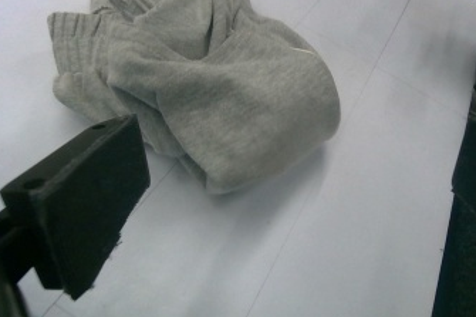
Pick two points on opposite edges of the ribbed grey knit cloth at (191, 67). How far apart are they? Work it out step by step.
Actual size ≈ 18.9 cm
Edges: (91, 7), (319, 144)
Size in pixels = sqrt((319 - 91)^2 + (144 - 7)^2) = 266 px
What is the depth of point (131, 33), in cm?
14.2
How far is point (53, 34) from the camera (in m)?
0.20
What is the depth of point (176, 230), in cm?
19.3
